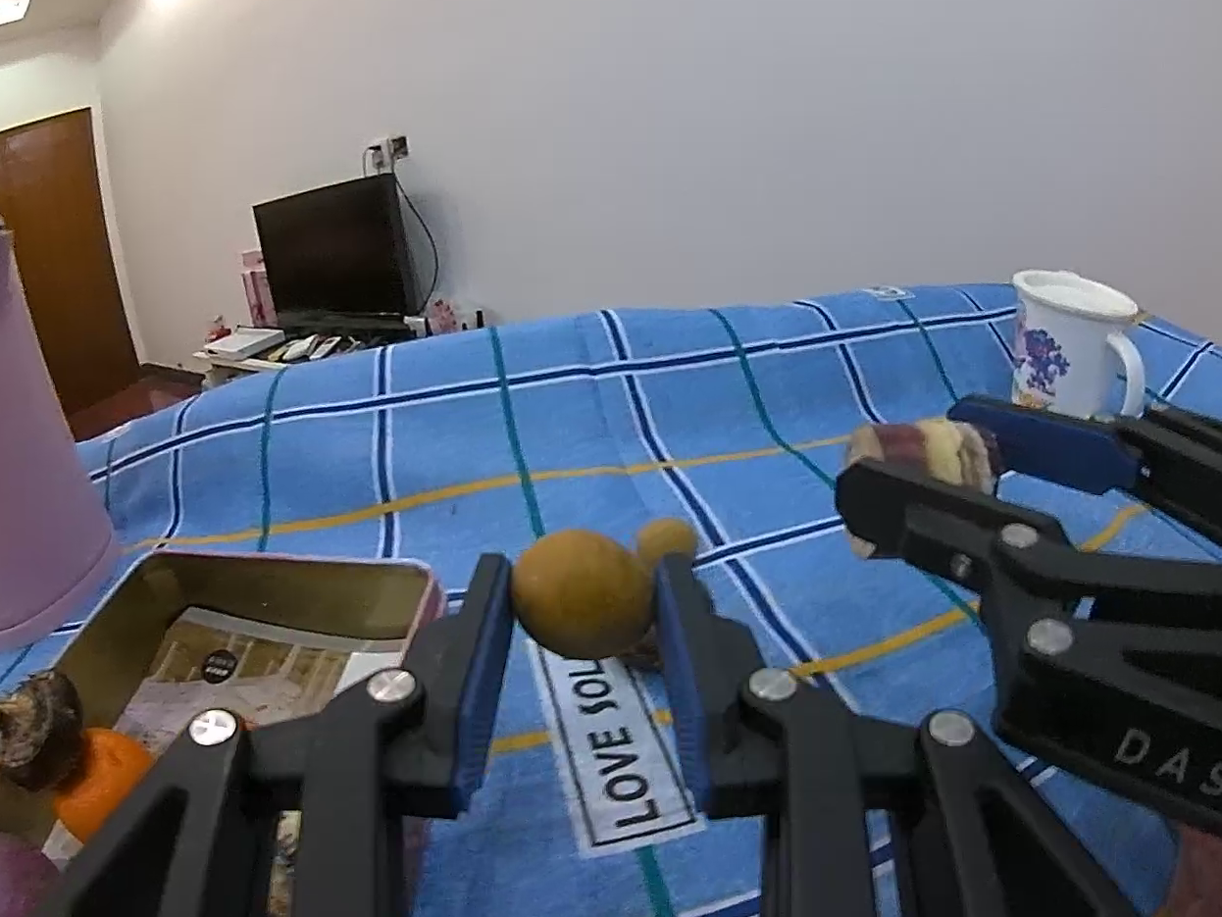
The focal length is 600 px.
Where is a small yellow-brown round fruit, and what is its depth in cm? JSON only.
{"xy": [580, 603], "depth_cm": 10.7}
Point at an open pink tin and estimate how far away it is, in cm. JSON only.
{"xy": [285, 572], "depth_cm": 21.0}
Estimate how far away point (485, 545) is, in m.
0.285
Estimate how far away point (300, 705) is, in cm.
19.4
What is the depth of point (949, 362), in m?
0.386
